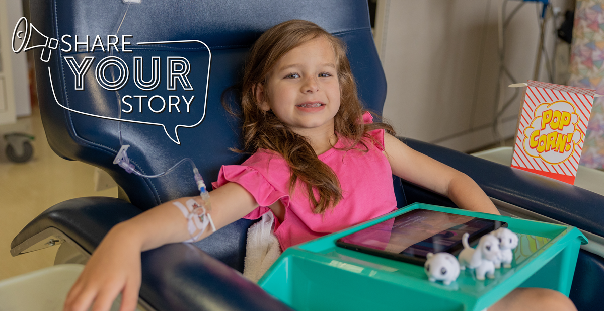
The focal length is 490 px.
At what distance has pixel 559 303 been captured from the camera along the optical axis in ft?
2.22

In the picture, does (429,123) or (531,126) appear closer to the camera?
(531,126)

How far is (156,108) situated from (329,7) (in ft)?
1.62

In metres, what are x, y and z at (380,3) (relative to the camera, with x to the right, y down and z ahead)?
(0.32, -0.62, 2.00)

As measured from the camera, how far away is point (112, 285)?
1.69ft

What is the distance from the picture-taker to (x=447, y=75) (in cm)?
245

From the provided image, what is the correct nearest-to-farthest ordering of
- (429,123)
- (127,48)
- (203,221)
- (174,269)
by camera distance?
1. (174,269)
2. (203,221)
3. (127,48)
4. (429,123)

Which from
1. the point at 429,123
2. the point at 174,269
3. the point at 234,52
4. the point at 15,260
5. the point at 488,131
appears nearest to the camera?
the point at 174,269

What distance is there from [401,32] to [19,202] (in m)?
1.67

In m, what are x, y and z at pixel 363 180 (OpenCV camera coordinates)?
(0.12, 0.05, 0.95)

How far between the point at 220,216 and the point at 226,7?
1.45 feet

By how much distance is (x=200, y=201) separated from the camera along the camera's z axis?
0.69 m

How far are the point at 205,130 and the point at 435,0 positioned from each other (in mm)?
1673

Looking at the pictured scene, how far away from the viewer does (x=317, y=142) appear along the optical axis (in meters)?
1.01

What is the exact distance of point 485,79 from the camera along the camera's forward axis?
8.87 feet

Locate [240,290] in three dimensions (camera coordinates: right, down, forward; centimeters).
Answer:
(-7, 15, 54)

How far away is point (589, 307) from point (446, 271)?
1.58 ft

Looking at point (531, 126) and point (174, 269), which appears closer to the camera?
point (174, 269)

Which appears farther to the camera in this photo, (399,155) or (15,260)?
(15,260)

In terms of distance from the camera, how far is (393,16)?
2057mm

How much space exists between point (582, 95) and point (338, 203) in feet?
1.88

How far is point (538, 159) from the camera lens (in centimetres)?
108

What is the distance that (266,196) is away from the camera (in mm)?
828
